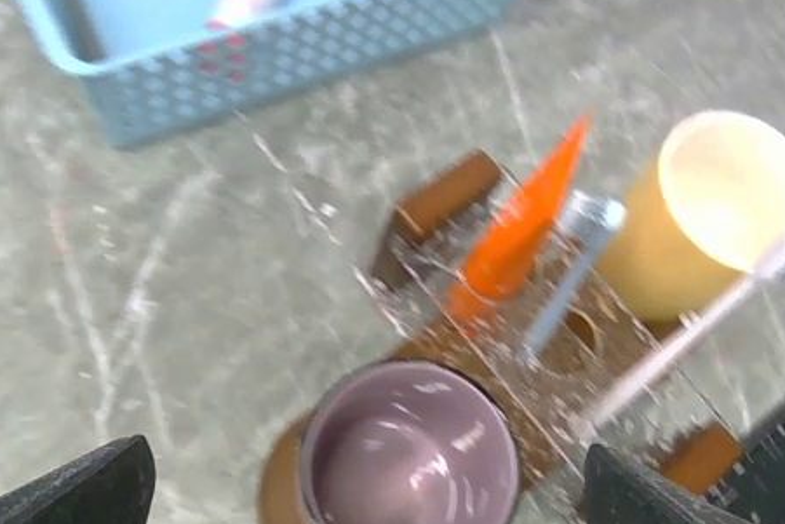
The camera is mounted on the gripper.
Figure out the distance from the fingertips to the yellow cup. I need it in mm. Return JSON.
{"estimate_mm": 311}
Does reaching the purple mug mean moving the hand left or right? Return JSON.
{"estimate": "right"}
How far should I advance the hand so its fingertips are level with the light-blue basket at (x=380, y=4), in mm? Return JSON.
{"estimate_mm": 337}
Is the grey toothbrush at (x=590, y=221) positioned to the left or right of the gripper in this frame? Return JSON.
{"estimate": "right"}
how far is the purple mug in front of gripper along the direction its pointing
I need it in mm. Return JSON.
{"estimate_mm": 121}
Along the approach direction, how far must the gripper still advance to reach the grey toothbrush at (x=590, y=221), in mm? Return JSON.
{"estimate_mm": 106}
